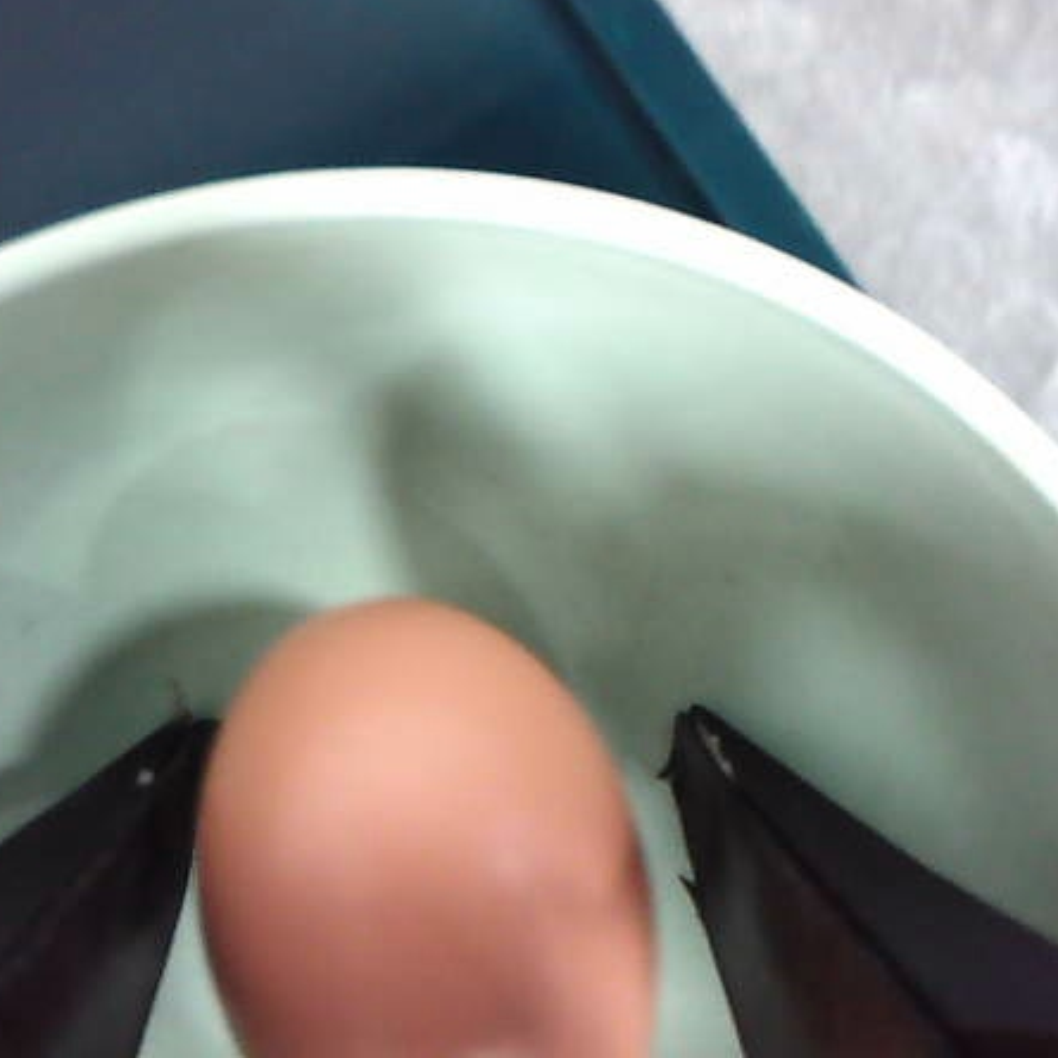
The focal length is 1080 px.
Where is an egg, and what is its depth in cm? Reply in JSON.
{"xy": [424, 885], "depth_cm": 9.2}
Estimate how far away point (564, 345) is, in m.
0.098
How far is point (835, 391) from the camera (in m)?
0.087
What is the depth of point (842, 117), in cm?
14.1
